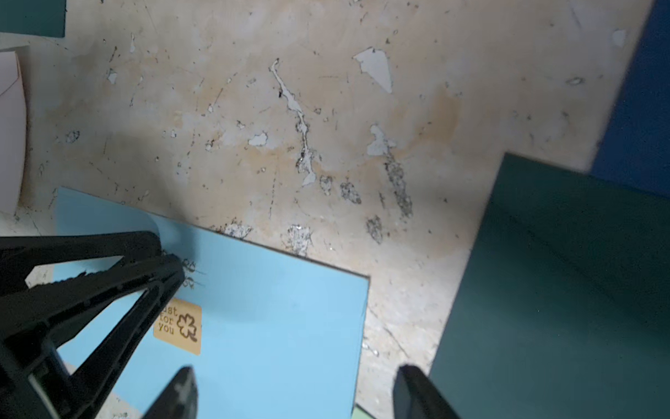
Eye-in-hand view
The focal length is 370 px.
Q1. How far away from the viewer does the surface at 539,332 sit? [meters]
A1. Approximately 0.147 meters.

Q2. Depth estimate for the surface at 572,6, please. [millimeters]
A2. Approximately 129 millimeters.

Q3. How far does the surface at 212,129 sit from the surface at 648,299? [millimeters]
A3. Approximately 180 millimeters.

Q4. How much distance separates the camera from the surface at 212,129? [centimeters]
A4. Approximately 18.2 centimeters.

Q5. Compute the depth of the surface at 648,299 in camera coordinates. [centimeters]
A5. Approximately 13.5 centimeters.

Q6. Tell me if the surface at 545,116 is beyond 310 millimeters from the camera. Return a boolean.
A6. False

